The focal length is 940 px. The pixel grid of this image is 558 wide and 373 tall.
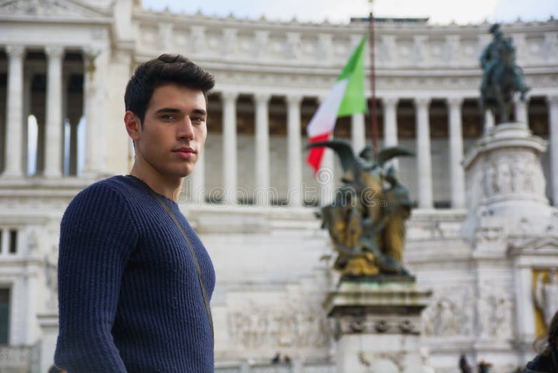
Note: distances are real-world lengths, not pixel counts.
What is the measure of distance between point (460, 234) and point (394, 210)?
22505mm

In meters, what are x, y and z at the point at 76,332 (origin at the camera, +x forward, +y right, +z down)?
(3.25, -0.70, 0.51)

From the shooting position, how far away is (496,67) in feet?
133

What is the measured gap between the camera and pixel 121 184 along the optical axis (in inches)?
144

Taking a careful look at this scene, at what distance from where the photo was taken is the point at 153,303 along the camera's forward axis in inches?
136

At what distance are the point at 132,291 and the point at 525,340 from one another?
30588 mm

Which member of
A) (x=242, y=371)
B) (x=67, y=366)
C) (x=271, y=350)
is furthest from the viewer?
(x=271, y=350)

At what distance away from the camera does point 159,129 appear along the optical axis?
12.2 feet

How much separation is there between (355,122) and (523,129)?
108 feet

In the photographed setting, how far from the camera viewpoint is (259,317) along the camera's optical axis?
34.4 m

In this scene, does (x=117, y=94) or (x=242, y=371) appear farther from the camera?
(x=117, y=94)

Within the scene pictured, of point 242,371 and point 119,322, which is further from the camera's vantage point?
point 242,371

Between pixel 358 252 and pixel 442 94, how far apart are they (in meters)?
54.4

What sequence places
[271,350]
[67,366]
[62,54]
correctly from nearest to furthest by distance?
1. [67,366]
2. [271,350]
3. [62,54]

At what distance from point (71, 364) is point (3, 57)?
6473 cm

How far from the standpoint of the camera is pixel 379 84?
2800 inches

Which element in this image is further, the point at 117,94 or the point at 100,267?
the point at 117,94

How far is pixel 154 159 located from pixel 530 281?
30949 millimetres

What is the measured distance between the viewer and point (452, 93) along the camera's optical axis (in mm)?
71048

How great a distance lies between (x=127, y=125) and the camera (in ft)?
12.6

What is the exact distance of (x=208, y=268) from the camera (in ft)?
12.9

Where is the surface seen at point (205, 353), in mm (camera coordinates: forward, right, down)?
(3619, -282, 645)

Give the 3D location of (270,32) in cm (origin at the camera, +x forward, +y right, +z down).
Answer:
(7050, -64, -1160)
